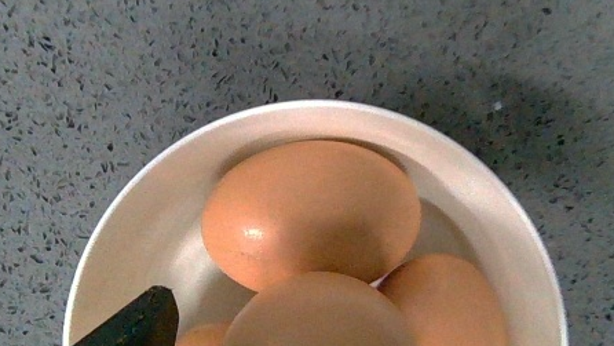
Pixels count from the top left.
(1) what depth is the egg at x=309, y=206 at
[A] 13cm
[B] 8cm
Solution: [A]
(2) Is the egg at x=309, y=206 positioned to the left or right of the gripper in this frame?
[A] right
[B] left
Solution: [B]
